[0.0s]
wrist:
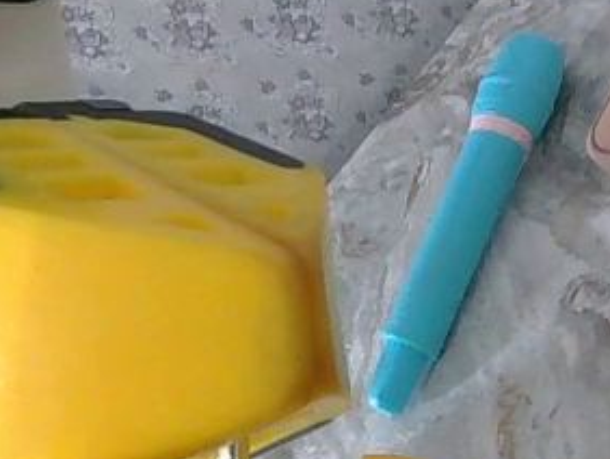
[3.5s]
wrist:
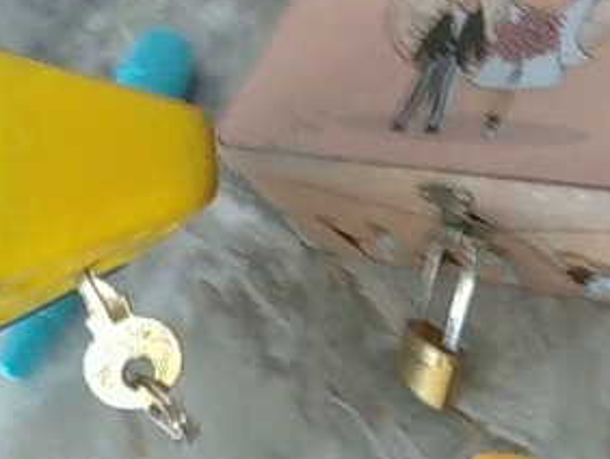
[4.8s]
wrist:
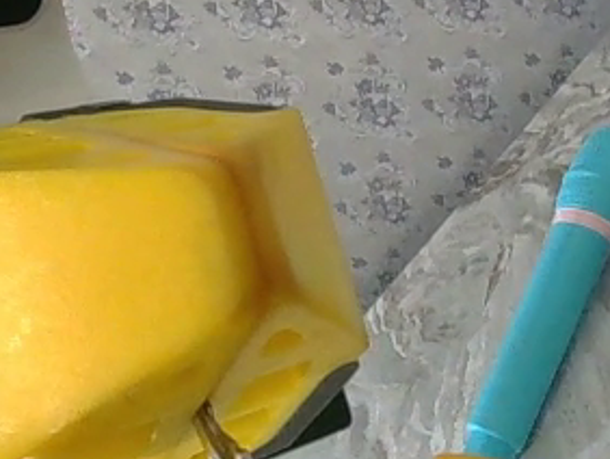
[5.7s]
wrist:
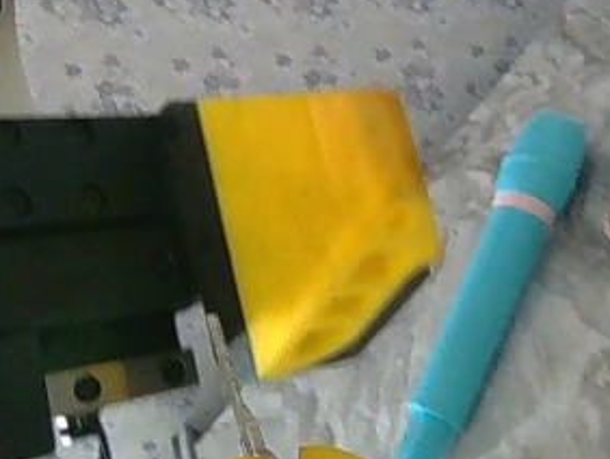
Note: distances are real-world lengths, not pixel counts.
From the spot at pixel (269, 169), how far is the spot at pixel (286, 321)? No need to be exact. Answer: About 3 cm
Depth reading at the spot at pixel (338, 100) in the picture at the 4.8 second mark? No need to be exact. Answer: About 71 cm
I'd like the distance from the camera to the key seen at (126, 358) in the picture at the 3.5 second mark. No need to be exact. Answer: About 13 cm
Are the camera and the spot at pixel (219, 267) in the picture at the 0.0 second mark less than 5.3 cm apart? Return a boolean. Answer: False
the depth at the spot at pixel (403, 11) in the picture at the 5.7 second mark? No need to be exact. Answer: About 72 cm
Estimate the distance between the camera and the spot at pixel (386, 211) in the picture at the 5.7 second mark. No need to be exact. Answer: About 13 cm
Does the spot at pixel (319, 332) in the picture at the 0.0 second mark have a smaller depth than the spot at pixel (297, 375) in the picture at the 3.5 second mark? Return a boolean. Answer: True
